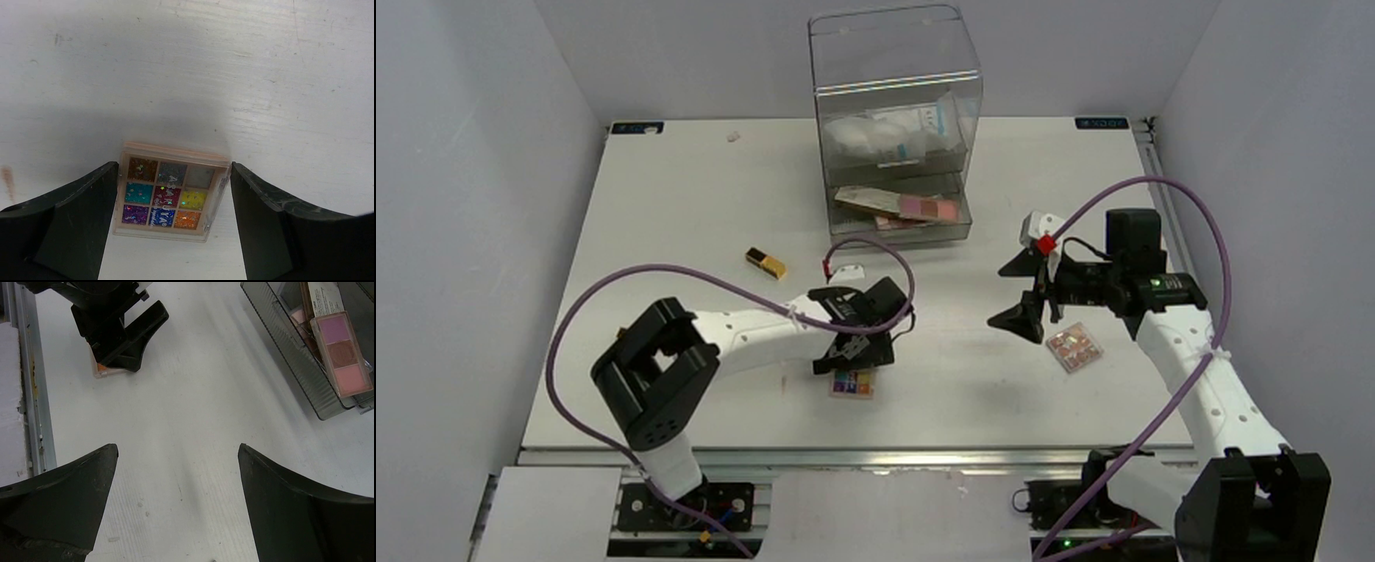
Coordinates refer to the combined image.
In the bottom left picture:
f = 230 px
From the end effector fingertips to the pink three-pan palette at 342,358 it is 254 millimeters.
